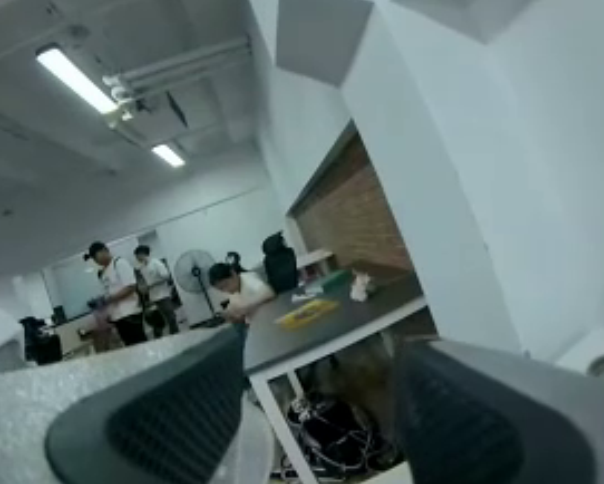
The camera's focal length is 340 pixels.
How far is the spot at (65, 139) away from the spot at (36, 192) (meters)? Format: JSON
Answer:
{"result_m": 1.62}
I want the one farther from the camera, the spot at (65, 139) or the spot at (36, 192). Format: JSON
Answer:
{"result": "spot at (36, 192)"}
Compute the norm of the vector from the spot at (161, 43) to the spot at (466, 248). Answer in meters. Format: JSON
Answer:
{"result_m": 3.41}
